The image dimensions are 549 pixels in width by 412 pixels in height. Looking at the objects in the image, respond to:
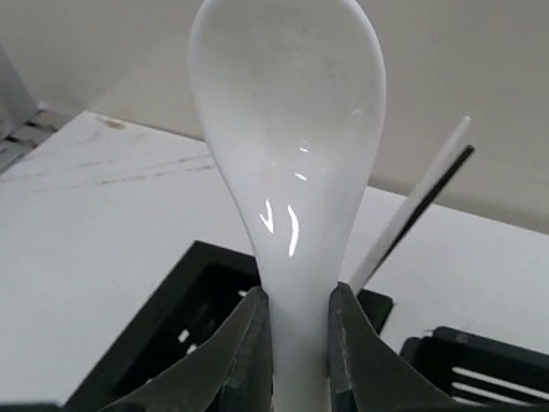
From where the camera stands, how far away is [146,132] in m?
0.611

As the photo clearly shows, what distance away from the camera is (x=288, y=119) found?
0.433 feet

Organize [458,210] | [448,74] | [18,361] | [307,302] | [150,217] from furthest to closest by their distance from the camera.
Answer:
[150,217] → [458,210] → [18,361] → [448,74] → [307,302]

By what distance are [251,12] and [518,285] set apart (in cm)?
32.9

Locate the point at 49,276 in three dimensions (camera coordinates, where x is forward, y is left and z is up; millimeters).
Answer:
(486, 182, -58)

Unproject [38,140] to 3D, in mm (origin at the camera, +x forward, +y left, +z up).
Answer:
(672, 262, 73)

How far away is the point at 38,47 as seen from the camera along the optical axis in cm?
63.0

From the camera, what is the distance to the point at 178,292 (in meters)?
0.271

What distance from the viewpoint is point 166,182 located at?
545 mm

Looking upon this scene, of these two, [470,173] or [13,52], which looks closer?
[470,173]

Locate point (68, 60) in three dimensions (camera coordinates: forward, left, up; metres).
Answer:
(0.618, 0.211, 0.149)

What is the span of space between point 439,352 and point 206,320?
11.8cm

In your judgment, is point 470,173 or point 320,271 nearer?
point 320,271

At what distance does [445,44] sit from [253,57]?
0.901 ft

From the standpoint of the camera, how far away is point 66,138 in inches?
24.91

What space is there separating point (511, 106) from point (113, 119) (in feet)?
1.398

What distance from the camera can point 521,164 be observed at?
39.8 cm

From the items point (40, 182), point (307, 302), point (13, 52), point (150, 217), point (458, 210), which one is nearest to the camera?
point (307, 302)

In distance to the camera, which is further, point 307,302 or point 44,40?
point 44,40

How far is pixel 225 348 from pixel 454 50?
0.318m

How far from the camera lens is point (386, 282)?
1.348 ft

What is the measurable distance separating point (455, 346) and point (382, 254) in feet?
0.152

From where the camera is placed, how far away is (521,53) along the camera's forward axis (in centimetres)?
34.2
